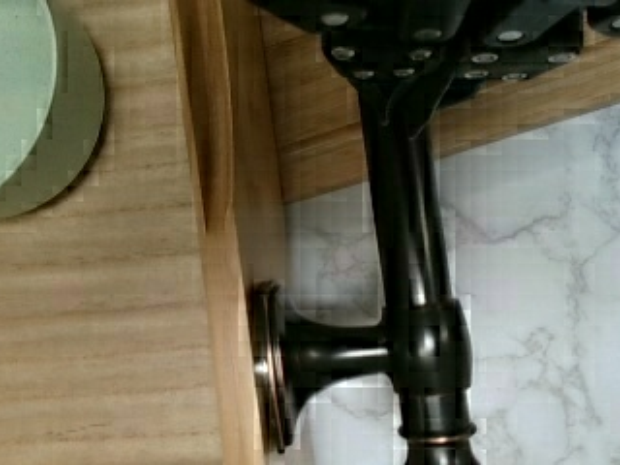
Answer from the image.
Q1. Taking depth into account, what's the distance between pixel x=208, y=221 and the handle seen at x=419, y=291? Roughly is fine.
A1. It's about 75mm.

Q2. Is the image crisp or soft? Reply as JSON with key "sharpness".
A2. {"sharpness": "soft"}

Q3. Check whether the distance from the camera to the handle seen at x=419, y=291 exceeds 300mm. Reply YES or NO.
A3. NO

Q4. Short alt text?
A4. Black metal bar on a wooden side

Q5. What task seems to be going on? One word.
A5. Grasping

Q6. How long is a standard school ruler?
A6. About 30 cm (12 inches)

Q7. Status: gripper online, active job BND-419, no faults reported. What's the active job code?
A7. BND-419

